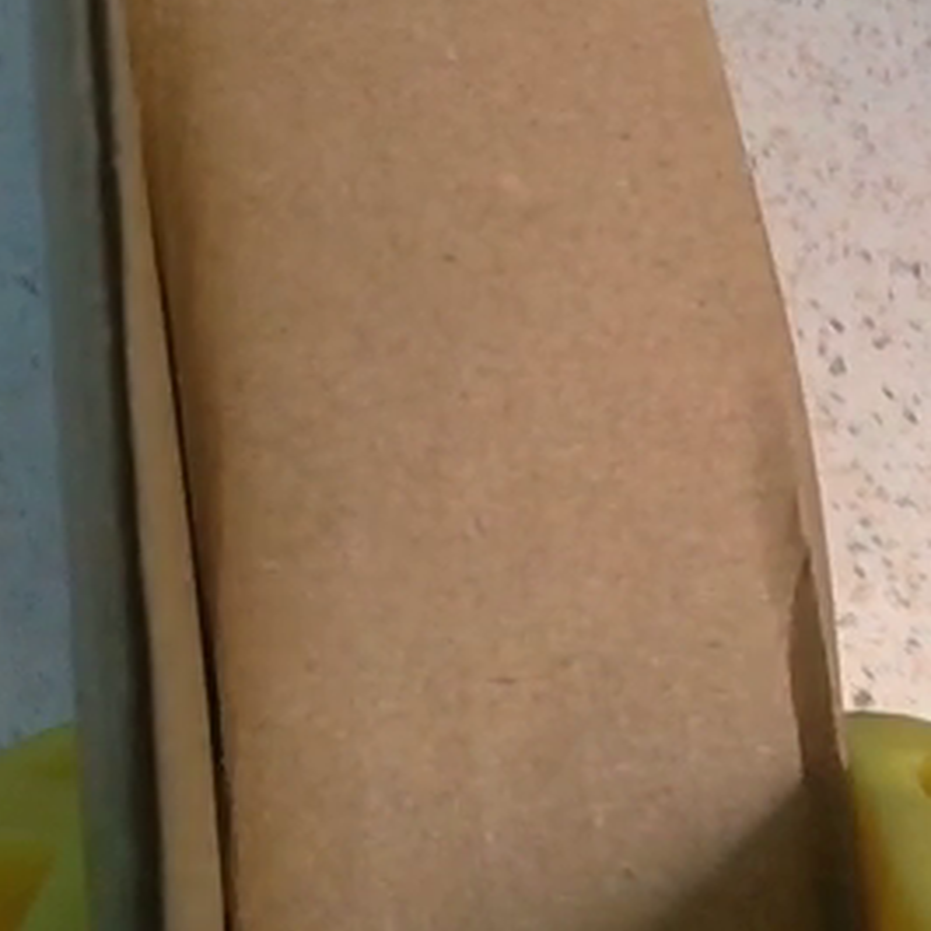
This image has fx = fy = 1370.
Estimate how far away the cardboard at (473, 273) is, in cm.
8.7
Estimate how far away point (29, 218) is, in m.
0.309
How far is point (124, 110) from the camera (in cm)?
7.9
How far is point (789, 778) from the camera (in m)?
0.077
